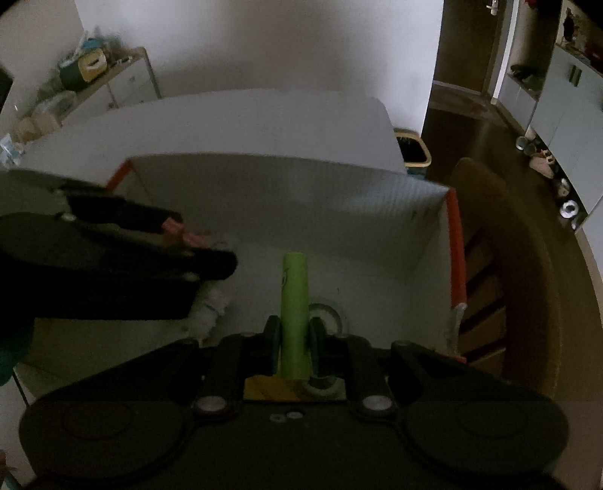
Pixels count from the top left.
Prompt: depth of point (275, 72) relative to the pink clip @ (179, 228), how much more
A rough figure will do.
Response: 844 mm.

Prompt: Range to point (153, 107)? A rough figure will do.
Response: 509 mm.

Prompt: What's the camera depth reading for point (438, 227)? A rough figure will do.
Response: 174 mm.

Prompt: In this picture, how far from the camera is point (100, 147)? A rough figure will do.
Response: 449 mm.

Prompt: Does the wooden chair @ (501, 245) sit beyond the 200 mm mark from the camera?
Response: Yes.

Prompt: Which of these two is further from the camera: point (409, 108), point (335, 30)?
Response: Point (409, 108).

